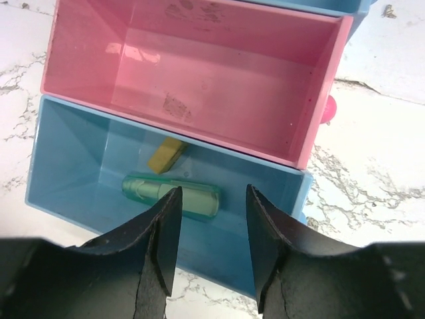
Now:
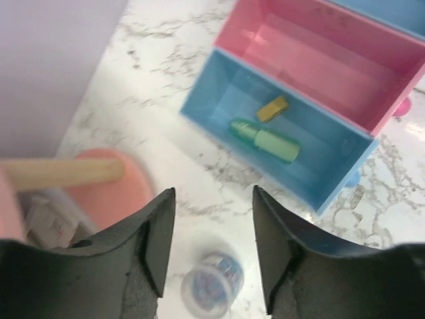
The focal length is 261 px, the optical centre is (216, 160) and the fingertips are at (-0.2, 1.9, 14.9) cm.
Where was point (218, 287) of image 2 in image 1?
out of view
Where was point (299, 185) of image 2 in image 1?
[235, 241]
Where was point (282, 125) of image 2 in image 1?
[187, 167]
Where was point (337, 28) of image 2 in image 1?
[209, 26]
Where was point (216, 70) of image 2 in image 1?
[66, 125]
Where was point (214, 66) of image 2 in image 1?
[59, 120]
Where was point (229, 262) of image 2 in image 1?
out of view
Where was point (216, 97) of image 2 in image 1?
[93, 155]
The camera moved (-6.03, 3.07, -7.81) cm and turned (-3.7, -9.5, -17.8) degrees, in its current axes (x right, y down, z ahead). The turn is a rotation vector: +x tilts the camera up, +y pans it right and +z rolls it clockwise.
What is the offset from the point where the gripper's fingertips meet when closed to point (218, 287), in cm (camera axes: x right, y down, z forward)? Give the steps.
In image 1: out of view, so can't triangulate
Estimated depth ≈ 28.9 cm
Right of the camera ≈ 0.3 cm
Down from the camera ≈ 14.2 cm
Offset = (right, down, depth) − fingertips = (0.3, 14.2, 28.9) − (-0.2, 1.9, 14.9) = (0.5, 12.3, 14.0) cm
Is that point where the fingertips would close? no
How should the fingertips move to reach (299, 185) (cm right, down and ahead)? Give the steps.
In image 1: (235, 241)
Lens distortion: small
Corrected for the turn = (235, 241) rotated by (3.7, 9.5, 17.8) degrees = (255, 233)
Disparity in y = 233 − 185 = 48 px
Pixels from centre = 233 − 160 = 73 px
Depth = (focal length × move down − pixels from centre × move ahead) ÷ disparity = (261 × 3.07 − 73 × (-7.81)) ÷ 48 = (801.27 − (-570.13)) ÷ 48 = 1371.4 ÷ 48 = 28.6 cm
Right of the camera = (x − centre x) × depth ÷ focal length = (299 − 216) × 28.6 ÷ 261 = 9.1 cm
Down from the camera = (y − centre y) × depth ÷ focal length = (185 − 160) × 28.6 ÷ 261 = 2.7 cm
Offset = (right, down, depth) − fingertips = (9.1, 2.7, 28.6) − (-0.2, 1.9, 14.9) = (9.3, 0.8, 13.7) cm
Is that point where the fingertips would close? no
